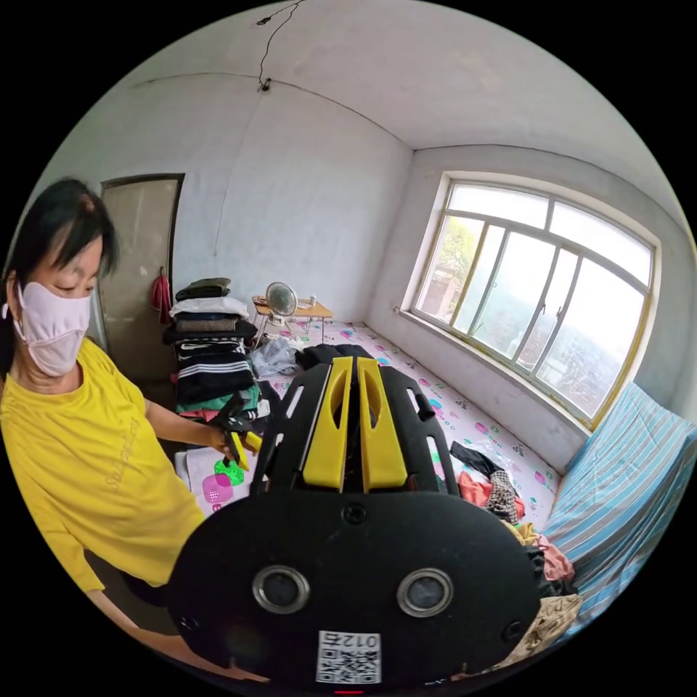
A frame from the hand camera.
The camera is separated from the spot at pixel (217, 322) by 105.9 cm.
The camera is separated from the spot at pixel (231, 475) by 82.4 cm.
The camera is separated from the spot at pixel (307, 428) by 7.4 cm.
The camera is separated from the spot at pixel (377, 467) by 6.2 cm.
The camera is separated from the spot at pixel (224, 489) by 74.8 cm.
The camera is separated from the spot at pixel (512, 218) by 146.8 cm.
